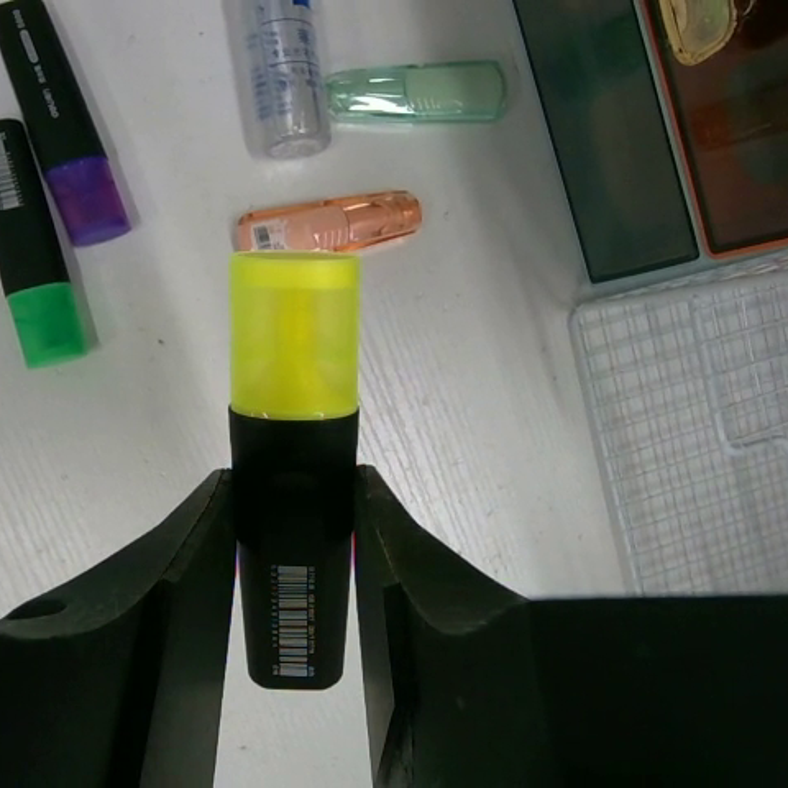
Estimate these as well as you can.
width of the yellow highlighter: 2.5 cm
